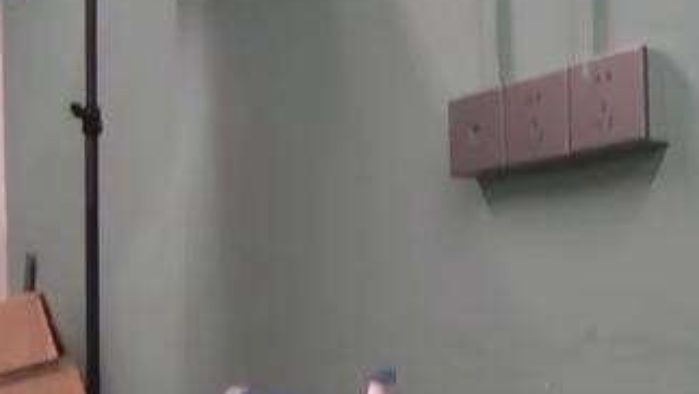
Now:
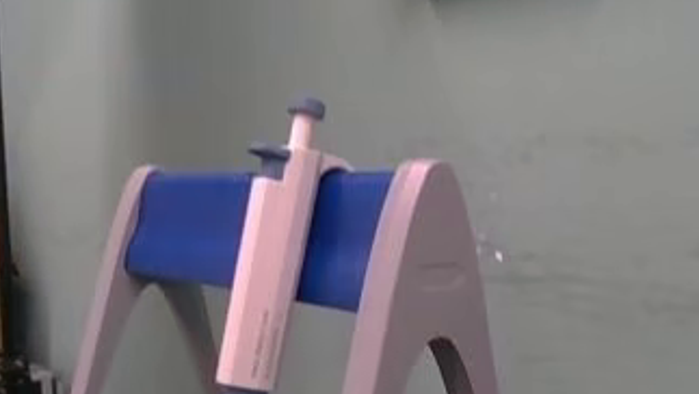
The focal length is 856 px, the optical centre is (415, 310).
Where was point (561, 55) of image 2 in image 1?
[605, 263]
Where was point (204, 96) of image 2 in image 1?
[277, 272]
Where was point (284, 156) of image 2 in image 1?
out of view
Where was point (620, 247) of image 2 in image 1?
out of view
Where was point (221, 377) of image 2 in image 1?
out of view
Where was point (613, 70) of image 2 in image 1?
[653, 280]
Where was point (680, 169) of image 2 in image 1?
out of view
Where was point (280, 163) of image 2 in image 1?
out of view
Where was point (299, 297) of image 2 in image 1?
out of view
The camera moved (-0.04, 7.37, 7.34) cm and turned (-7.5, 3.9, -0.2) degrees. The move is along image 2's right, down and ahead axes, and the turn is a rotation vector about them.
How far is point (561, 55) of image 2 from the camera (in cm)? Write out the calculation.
Same point in image 1: (605, 263)
Lens distortion: small
Without the rotation = (605, 263) rotated by (7.5, -3.9, 0.2) degrees = (547, 151)
Parallax in y = 151 - 55 = 96 px
Pixels from centre = 151 - 310 = -159 px
Depth = (focal length × move down - pixels from centre × move ahead) / parallax = (856 × 7.37 - (-159) × 7.34) / 96 = (6308.72 - (-1167.06)) / 96 = 7475.78 / 96 = 77.9 cm
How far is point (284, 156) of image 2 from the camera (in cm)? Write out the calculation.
Same point in image 1: out of view, so can't triangulate
Depth ≈ 41.2 cm
